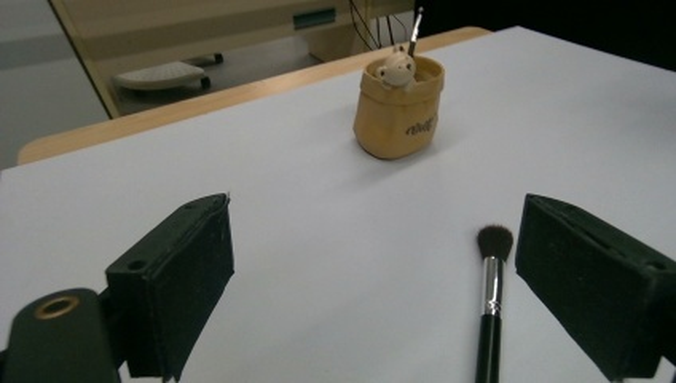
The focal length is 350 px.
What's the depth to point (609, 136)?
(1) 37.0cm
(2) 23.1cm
(1)
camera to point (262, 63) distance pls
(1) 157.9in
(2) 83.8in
(2)
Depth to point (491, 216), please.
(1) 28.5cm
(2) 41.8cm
(1)
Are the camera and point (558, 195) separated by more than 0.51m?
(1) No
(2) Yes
(1)
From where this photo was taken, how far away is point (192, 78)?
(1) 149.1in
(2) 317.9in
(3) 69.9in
(3)
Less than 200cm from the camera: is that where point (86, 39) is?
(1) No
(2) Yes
(2)
